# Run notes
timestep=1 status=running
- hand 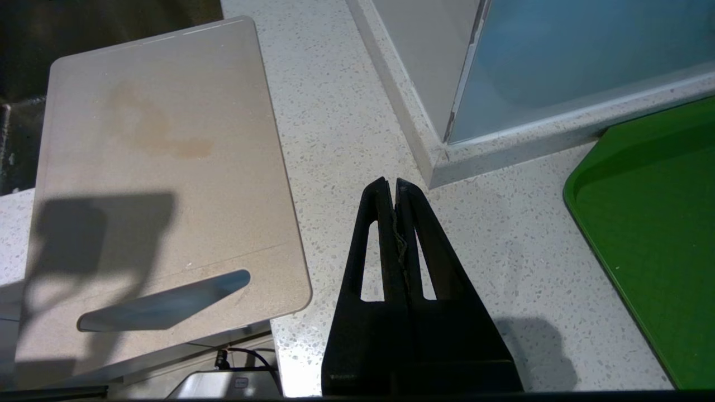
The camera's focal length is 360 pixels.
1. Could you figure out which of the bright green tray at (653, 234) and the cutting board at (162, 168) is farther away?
cutting board
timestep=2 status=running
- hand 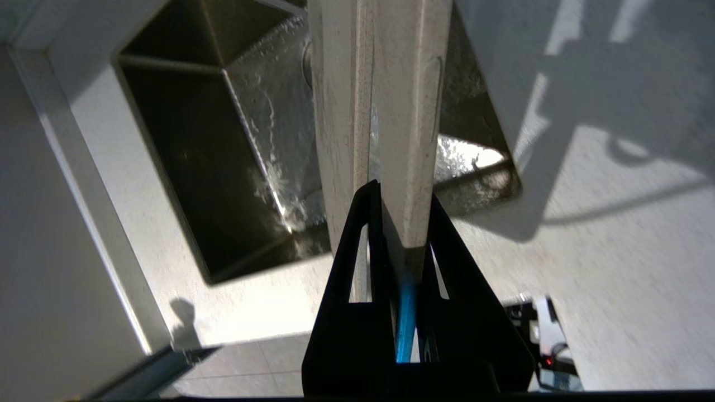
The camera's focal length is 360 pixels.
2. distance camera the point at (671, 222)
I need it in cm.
30.7
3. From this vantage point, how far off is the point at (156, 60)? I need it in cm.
67.0
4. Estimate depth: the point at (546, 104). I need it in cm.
33.3
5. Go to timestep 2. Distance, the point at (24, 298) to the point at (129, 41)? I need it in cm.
45.8
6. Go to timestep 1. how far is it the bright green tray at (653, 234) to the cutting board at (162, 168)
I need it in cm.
50.6
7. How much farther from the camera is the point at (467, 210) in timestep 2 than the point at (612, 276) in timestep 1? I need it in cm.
7.1
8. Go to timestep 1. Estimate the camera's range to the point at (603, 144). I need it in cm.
35.6
